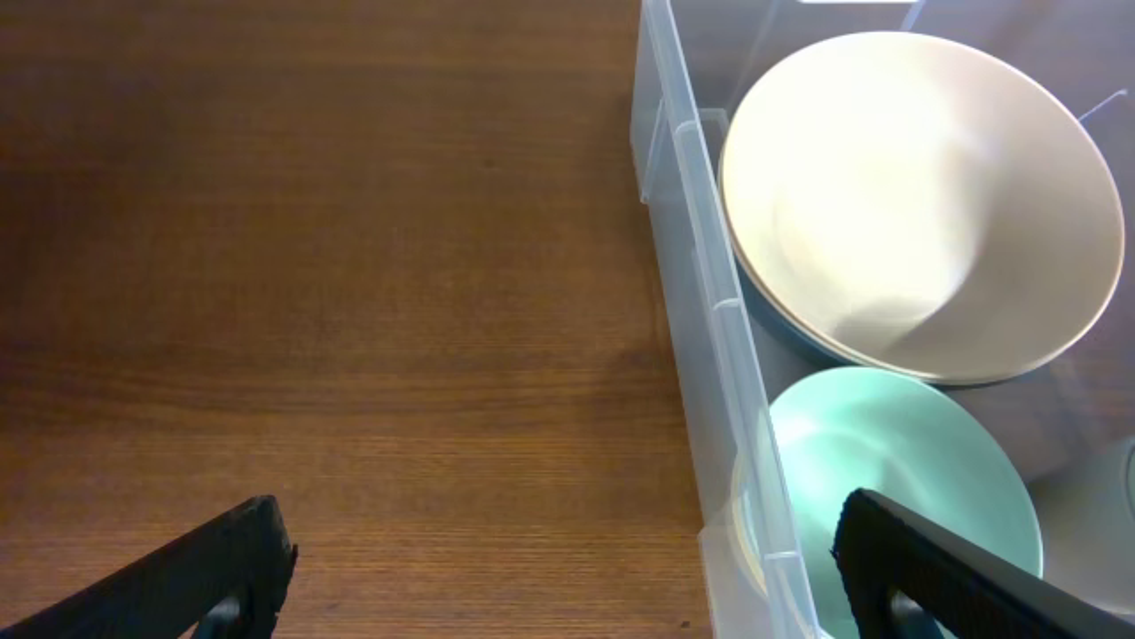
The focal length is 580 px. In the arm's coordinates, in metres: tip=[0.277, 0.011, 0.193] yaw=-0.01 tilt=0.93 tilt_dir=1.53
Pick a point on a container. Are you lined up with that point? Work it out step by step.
Container: at (1054, 416)
Where the gripper would land if it went straight down: (546, 584)
Gap right in the picture ≈ 0.292 m
Gap up in the picture ≈ 0.091 m
Picture right, in the arm's axes = (cos(yaw), sin(yaw)) = (cos(-0.01), sin(-0.01)) = (1.000, -0.010)
Picture up, in the arm's axes = (-sin(yaw), cos(yaw)) = (0.010, 1.000)
Move = gap right × picture right + gap up × picture up = 0.292 × (1.000, -0.010) + 0.091 × (0.010, 1.000) = (0.293, 0.088) m
Goal = tip + move = (0.277, 0.011) + (0.293, 0.088) = (0.570, 0.099) m
Length of the move = √(0.293² + 0.088²) = 0.306 m
Lined up (within 0.02 m)? 0.306 ≥ 0.02, so no
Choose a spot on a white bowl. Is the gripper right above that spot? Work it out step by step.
White bowl: at (919, 194)
Where the gripper would land if it went straight down: (546, 584)
Gap right in the picture ≈ 0.221 m
Gap up in the picture ≈ 0.216 m
Picture right, in the arm's axes = (cos(yaw), sin(yaw)) = (cos(-0.01), sin(-0.01)) = (1.000, -0.010)
Picture up, in the arm's axes = (-sin(yaw), cos(yaw)) = (0.010, 1.000)
Move = gap right × picture right + gap up × picture up = 0.221 × (1.000, -0.010) + 0.216 × (0.010, 1.000) = (0.223, 0.214) m
Goal = tip + move = (0.277, 0.011) + (0.223, 0.214) = (0.500, 0.225) m
Length of the move = √(0.223² + 0.214²) = 0.309 m
Lined up (within 0.02 m)? 0.309 ≥ 0.02, so no
